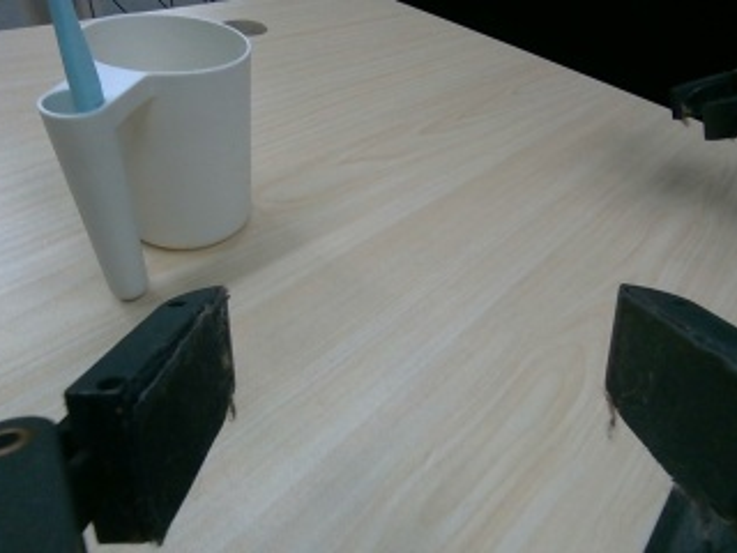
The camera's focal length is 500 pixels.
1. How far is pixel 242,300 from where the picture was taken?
Pixel 242,300 sits about 24.7 centimetres away.
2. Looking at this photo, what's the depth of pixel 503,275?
Approximately 28.5 centimetres.
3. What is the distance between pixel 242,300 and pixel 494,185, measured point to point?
roughly 20.2 centimetres
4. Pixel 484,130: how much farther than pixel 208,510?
The gap is 24.3 centimetres.
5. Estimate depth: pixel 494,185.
Roughly 35.7 centimetres.
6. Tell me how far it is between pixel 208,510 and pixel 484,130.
I get 35.3 centimetres.
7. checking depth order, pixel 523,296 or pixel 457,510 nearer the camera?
Pixel 457,510 sits closer.
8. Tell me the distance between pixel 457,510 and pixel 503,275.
That's roughly 14.0 centimetres.
